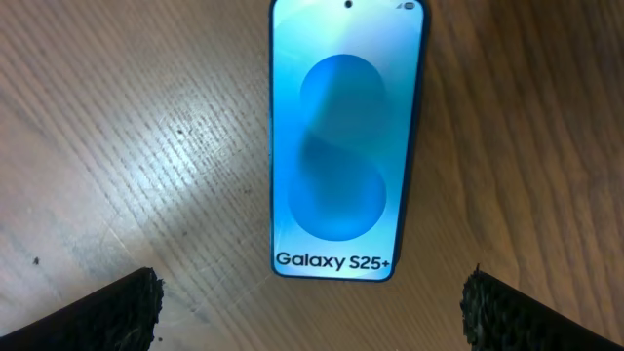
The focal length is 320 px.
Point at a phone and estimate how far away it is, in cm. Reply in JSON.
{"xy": [347, 44], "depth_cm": 15.6}
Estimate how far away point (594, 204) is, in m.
0.19
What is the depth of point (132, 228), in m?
0.20
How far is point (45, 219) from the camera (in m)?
0.20
